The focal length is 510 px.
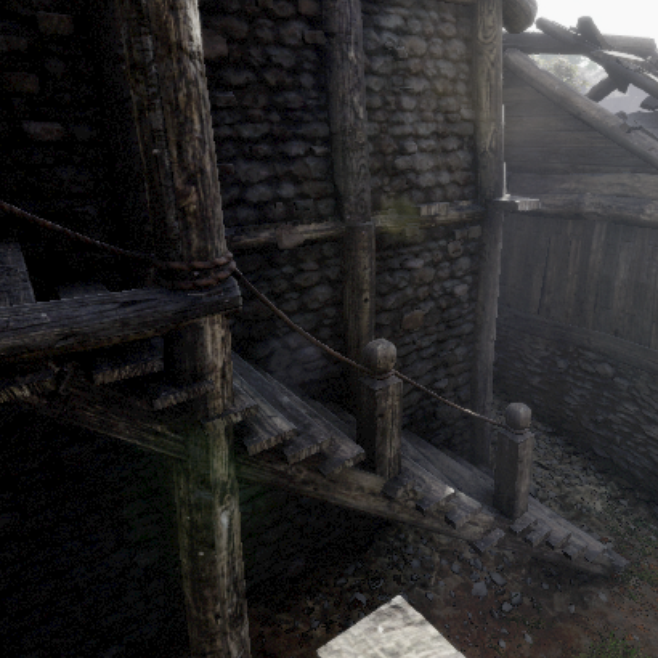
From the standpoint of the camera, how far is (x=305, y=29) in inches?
208

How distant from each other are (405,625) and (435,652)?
10 centimetres

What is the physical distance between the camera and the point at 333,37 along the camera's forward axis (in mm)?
5392

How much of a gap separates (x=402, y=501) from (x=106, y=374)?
9.43 feet

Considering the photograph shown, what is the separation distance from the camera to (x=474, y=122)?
6.89 meters

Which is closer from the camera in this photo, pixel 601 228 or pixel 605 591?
pixel 605 591

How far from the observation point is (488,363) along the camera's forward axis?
831 centimetres

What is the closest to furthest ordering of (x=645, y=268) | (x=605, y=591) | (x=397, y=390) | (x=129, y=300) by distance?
(x=129, y=300), (x=397, y=390), (x=605, y=591), (x=645, y=268)

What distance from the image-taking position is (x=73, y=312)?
286cm

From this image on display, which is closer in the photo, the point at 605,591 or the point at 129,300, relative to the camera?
the point at 129,300

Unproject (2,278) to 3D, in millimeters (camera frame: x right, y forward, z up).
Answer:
(-2351, 3821, 385)

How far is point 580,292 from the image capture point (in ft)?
31.4

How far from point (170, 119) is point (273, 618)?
6256 mm

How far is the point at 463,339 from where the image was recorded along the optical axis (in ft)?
26.2

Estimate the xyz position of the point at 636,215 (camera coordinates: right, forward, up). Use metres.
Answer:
(5.27, 8.37, 1.95)

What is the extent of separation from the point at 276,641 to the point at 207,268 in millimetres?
5397

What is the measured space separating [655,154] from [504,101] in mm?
3476

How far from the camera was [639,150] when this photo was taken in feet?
27.0

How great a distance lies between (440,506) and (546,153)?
26.1ft

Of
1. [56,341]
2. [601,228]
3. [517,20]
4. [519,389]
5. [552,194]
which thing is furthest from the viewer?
[519,389]

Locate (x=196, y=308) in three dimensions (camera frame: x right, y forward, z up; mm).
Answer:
(-799, 3177, 136)

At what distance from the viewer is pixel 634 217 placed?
8.41 meters

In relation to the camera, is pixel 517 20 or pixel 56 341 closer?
pixel 56 341
